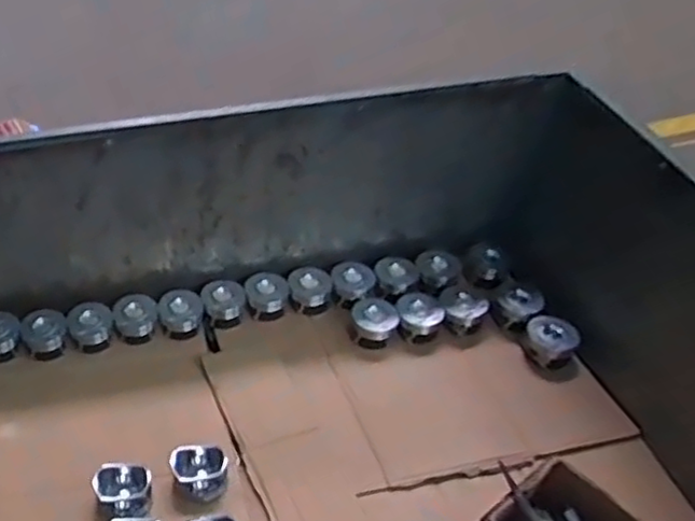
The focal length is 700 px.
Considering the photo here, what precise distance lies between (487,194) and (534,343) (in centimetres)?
24.6

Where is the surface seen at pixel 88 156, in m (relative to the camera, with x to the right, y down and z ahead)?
(-0.366, -0.150, 0.954)

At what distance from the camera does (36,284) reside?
1072 mm

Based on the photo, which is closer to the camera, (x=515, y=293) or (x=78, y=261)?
(x=78, y=261)

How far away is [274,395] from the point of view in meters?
1.06

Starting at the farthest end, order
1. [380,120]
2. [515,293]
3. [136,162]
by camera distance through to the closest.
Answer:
[515,293]
[380,120]
[136,162]

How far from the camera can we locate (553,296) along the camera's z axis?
122.7 cm

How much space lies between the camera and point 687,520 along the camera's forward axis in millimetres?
973

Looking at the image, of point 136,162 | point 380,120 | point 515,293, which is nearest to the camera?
point 136,162

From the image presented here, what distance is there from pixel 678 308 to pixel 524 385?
220 millimetres

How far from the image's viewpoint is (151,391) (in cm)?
104.2

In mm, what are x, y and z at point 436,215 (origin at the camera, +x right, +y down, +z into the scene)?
(136, -71, 1239)

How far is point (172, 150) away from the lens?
100.4 centimetres

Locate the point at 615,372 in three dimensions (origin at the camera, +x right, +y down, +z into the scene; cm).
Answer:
(37.0, 16.6, 111.7)

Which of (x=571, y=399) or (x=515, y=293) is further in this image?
(x=515, y=293)

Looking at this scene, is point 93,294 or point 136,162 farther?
point 93,294

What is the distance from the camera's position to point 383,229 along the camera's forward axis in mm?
1222

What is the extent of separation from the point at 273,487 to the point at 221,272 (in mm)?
397

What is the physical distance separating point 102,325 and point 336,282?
0.40 m

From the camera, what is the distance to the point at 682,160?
102.8 cm

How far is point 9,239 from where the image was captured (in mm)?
1003

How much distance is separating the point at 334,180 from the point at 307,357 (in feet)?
0.93

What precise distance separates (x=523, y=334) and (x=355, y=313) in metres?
0.26
